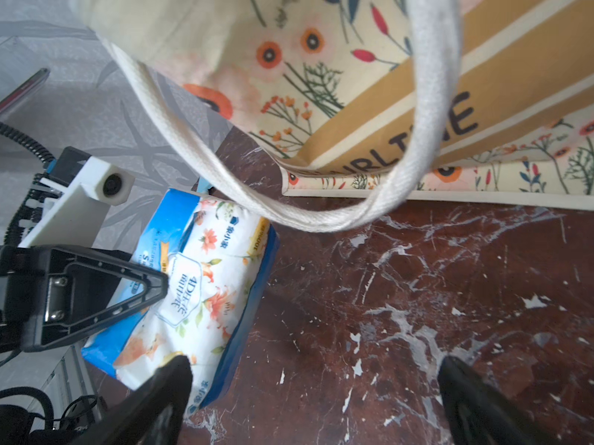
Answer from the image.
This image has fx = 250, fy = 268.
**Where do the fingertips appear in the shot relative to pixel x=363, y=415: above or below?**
above

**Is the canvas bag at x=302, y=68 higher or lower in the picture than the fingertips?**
higher

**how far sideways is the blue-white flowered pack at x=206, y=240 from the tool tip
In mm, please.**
78 millimetres left

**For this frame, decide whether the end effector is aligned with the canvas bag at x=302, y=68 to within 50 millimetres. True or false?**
false

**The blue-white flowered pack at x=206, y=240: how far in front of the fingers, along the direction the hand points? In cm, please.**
9.3 centimetres

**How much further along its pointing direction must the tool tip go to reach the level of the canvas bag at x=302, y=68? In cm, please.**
9.8 centimetres

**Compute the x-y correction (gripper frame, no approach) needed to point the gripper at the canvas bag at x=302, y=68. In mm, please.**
7 millimetres left, 98 millimetres up

